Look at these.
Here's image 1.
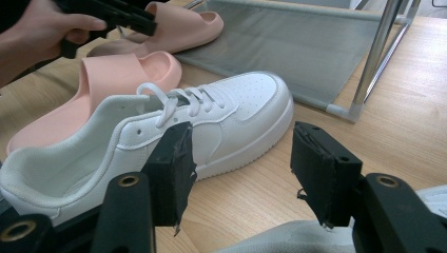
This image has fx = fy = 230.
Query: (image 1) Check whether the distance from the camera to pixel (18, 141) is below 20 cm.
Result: No
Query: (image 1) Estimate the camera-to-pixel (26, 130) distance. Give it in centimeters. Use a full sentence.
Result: Pixel (26, 130) sits 30.5 cm from the camera.
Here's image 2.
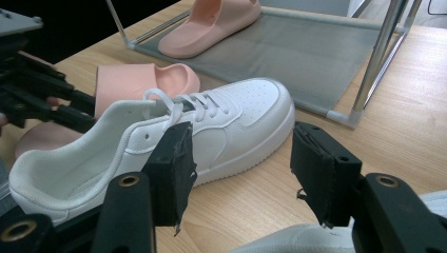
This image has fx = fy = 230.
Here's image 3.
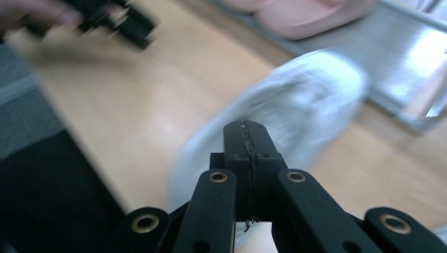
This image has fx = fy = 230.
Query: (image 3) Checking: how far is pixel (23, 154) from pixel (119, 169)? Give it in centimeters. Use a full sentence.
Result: The 3D distance between pixel (23, 154) and pixel (119, 169) comes to 18.1 cm.
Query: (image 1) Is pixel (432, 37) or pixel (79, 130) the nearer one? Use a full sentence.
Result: Between pixel (432, 37) and pixel (79, 130), the one closer to the camera is pixel (79, 130).
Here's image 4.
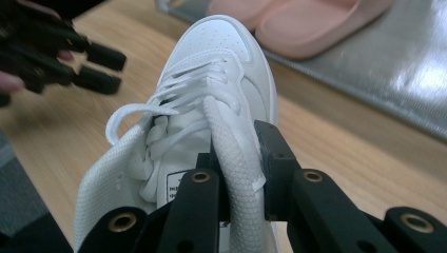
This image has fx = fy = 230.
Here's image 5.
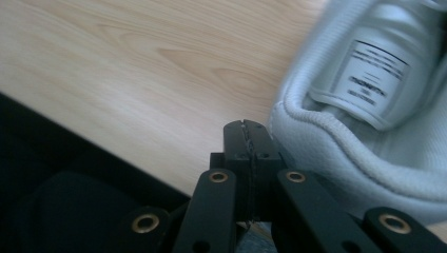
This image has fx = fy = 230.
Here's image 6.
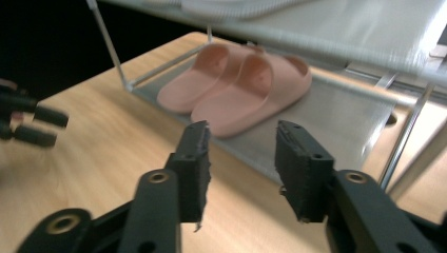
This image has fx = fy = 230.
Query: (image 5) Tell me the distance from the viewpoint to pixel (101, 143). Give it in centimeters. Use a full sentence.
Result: The camera sees pixel (101, 143) at a depth of 17.6 cm.
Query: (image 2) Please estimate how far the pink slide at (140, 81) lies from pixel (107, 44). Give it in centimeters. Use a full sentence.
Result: The straight-line distance between the pink slide at (140, 81) and pixel (107, 44) is 32.6 cm.
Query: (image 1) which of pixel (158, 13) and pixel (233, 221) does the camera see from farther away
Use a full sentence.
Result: For pixel (158, 13) versus pixel (233, 221), the deeper object is pixel (158, 13).
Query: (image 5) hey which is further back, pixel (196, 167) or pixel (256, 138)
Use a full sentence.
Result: From the camera's viewpoint, the farther of pixel (196, 167) and pixel (256, 138) is pixel (196, 167).
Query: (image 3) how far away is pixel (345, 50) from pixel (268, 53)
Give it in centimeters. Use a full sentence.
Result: Measured in 3D, the distance from pixel (268, 53) to pixel (345, 50) is 12.3 cm.
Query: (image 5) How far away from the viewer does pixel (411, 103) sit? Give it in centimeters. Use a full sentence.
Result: The z-distance from the camera to pixel (411, 103) is 16.3 cm.
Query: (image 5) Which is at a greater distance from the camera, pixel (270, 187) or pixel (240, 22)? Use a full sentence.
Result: In terms of distance to the camera, between pixel (270, 187) and pixel (240, 22) the larger belongs to pixel (240, 22).
